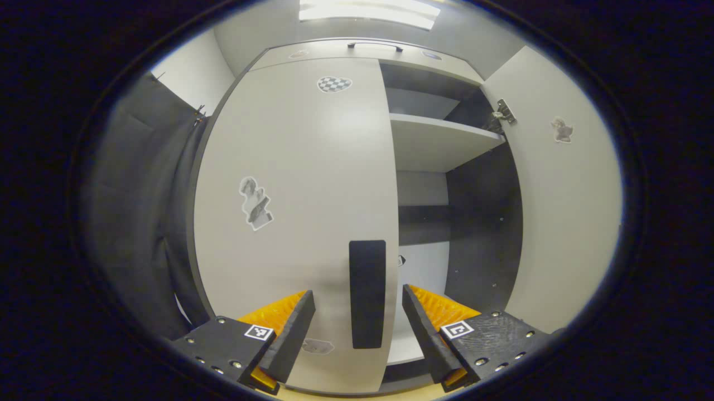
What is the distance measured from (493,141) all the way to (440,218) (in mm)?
284

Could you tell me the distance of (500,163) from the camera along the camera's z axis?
25.6 cm

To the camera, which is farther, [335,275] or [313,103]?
[313,103]

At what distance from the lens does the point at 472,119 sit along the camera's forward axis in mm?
304

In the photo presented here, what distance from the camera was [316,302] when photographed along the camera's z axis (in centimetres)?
16.5

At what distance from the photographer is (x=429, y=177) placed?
0.460 metres

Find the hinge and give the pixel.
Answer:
(504,111)

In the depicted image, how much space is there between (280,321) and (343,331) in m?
0.119

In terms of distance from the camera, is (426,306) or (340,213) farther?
(340,213)

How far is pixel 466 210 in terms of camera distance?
1.251 ft

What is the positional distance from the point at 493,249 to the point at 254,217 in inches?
16.80

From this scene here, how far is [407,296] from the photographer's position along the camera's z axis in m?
0.124

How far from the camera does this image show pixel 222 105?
20.4cm

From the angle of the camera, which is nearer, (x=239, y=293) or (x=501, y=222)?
(x=239, y=293)

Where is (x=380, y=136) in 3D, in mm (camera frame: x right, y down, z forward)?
(30, -89, 199)

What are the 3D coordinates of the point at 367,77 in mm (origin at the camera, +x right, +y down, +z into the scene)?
(21, -229, 221)

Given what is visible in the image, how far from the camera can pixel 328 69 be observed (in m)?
0.223

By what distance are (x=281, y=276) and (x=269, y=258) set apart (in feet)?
0.086
